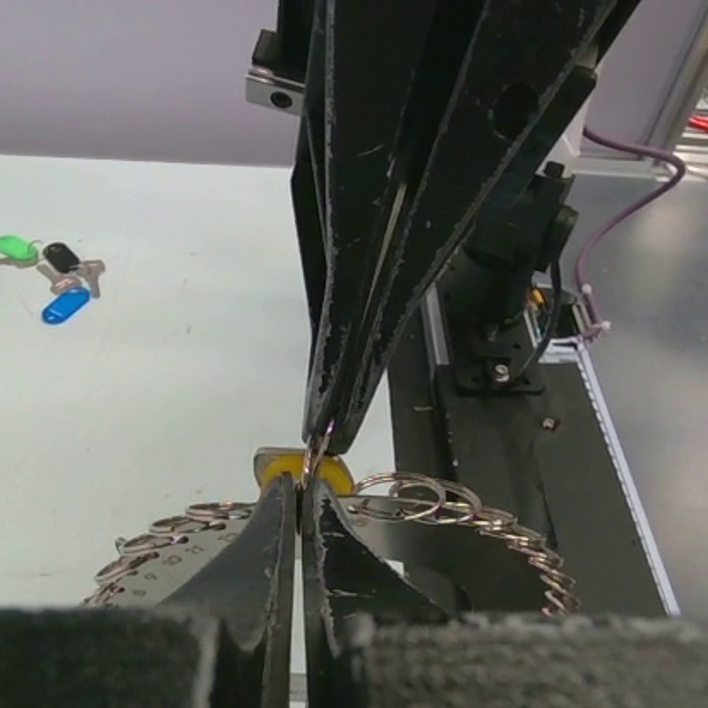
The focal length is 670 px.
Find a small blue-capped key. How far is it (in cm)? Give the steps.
Pixel: (67, 304)
Edge pixels: (44, 321), (86, 290)
Apparent size = √((86 − 44)² + (321 − 290)²) = 52 px
True size ≈ 4.7 cm
Depth = focal length × true size ÷ apparent size = 670 × 4.7 ÷ 52 = 60.6 cm
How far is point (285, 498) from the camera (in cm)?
13.2
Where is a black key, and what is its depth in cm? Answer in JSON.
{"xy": [59, 256], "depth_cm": 61.3}
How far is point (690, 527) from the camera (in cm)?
45.2
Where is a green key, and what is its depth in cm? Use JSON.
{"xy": [14, 247], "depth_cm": 62.4}
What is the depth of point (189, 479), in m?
0.46
